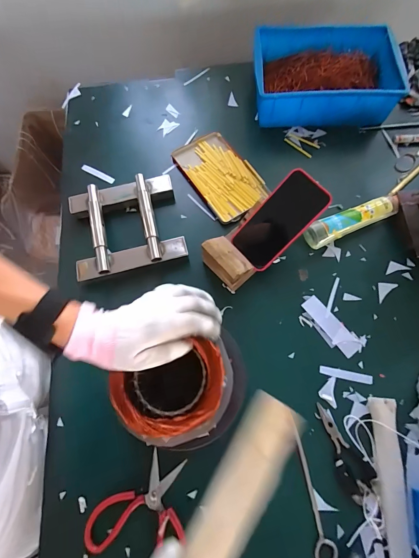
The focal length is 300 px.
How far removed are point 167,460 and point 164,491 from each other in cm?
3.8

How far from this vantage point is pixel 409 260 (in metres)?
0.53

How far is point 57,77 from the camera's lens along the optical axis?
45.02 inches

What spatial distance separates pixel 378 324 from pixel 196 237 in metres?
0.35

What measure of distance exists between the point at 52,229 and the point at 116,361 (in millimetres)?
958

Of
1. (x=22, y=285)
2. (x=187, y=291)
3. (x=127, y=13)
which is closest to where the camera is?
(x=22, y=285)

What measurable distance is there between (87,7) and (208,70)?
1.833ft

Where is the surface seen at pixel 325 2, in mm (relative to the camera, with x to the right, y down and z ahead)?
(347, -824, 860)

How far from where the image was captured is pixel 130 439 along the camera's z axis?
0.45m

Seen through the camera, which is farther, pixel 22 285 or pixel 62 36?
pixel 62 36

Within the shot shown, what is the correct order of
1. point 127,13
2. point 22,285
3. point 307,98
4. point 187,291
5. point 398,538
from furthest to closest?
point 127,13 → point 307,98 → point 398,538 → point 187,291 → point 22,285

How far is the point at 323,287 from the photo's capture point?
1.707 feet

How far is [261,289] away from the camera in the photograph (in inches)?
20.47

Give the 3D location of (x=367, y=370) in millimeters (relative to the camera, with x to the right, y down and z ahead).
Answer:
(249, 143, 474)

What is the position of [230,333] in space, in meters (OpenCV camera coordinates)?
(0.035, 0.090, 0.496)

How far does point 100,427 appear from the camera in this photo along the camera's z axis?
45.9 centimetres

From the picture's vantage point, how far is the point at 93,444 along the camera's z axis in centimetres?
45.2

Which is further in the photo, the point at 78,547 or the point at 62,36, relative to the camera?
the point at 62,36

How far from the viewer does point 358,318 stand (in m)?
0.50

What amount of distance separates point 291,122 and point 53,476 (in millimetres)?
757

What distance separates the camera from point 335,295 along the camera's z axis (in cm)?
51.5

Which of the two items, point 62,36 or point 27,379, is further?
point 62,36

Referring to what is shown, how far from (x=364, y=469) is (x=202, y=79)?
2.675ft
